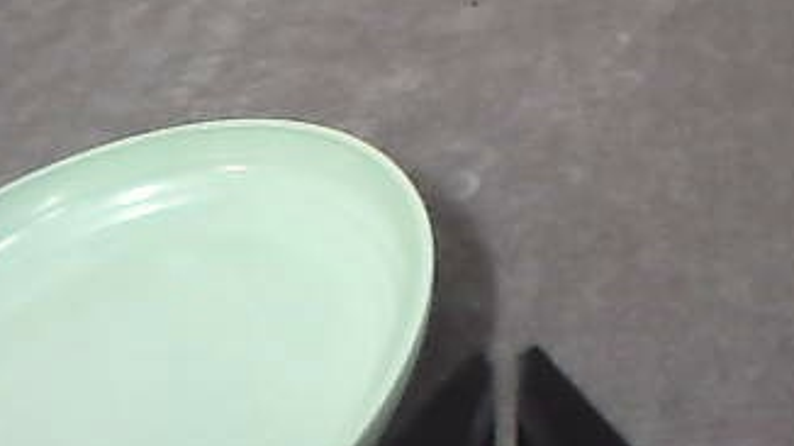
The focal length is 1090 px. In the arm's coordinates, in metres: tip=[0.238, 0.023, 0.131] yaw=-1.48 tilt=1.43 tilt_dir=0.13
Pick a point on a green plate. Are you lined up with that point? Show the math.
Green plate: pixel (69, 405)
Where the gripper would land if lowered vertically: below the image
Gap right in the image ≈ -0.157 m
Gap up in the image ≈ 0.139 m
Image right, in the arm's axes = (cos(yaw), sin(yaw)) = (cos(-1.48), sin(-1.48)) = (0.091, -0.996)
Image up, in the arm's axes = (-sin(yaw), cos(yaw)) = (0.996, 0.091)
Move = gap right × image right + gap up × image up = -0.157 × (0.091, -0.996) + 0.139 × (0.996, 0.091) = (0.124, 0.169) m
Goal = tip + move = (0.238, 0.023) + (0.124, 0.169) = (0.362, 0.192) m
Length of the move = √(0.124² + 0.169²) = 0.210 m
Lined up (within 0.02 m)? 0.210 ≥ 0.02, so no
